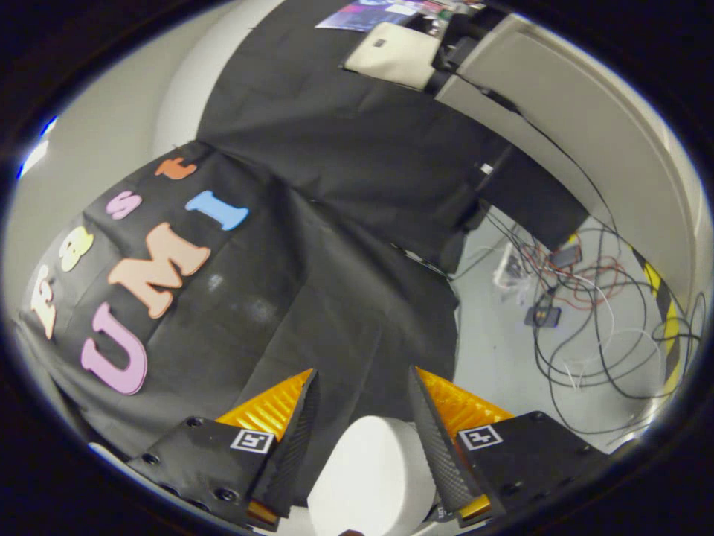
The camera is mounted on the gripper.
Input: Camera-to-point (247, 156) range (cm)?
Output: 114.7 centimetres.
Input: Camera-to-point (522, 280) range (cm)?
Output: 69.1 centimetres.
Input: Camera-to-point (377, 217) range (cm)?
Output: 118.2 centimetres.
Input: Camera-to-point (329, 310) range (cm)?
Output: 87.5 centimetres.
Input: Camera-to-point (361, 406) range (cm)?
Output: 67.0 centimetres.
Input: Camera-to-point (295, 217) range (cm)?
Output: 111.6 centimetres.
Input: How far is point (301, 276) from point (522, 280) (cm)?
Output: 81.0 centimetres.
